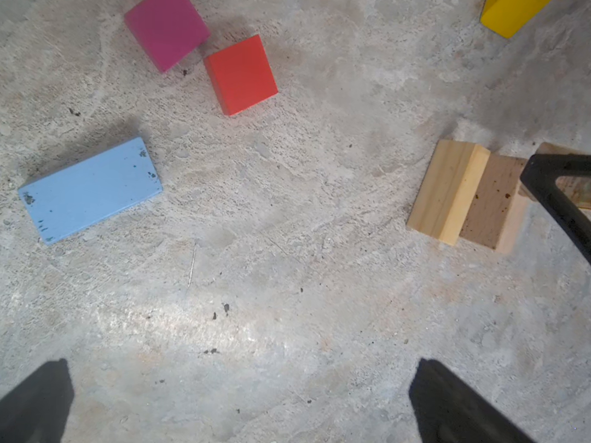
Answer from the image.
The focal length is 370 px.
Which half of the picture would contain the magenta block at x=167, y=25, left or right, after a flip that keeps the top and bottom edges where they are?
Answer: Right.
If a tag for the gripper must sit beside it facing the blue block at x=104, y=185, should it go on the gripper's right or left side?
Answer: Left.
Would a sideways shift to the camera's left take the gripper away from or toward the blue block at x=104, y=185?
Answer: Toward.
